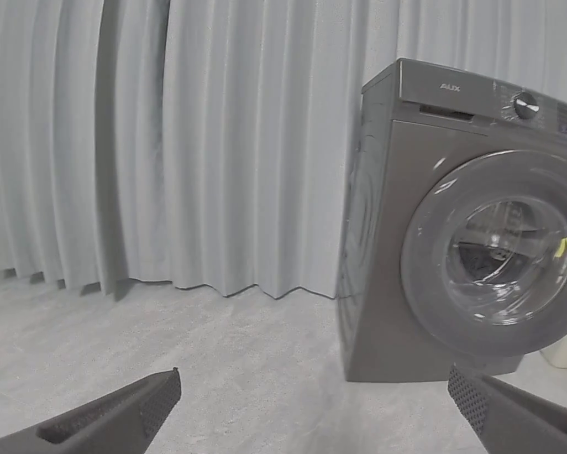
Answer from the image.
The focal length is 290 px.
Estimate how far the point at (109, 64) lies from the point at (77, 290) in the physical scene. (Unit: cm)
94.2 centimetres
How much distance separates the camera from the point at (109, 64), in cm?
84.8 centimetres
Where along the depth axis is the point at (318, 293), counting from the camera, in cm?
118.5 centimetres
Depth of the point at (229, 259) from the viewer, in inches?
44.5 inches
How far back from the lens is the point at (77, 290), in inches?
44.3 inches
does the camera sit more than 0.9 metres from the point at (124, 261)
yep
